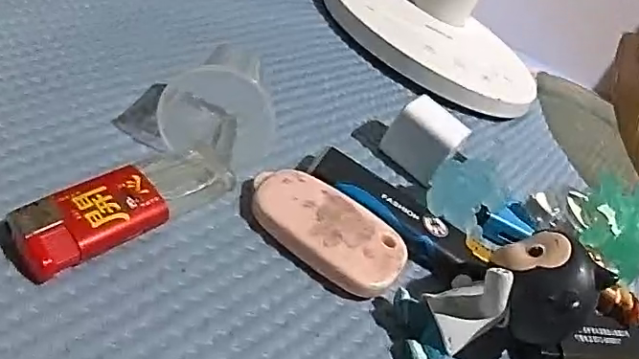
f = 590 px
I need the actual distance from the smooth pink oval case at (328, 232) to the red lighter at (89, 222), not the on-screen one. 0.075 metres
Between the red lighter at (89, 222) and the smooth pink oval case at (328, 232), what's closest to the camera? The red lighter
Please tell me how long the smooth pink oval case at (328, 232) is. 0.059 metres
